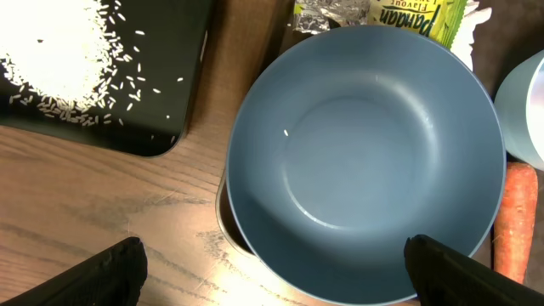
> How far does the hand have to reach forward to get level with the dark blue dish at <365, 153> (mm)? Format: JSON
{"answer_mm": 147}
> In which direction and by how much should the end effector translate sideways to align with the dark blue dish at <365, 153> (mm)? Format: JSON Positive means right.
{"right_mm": 81}
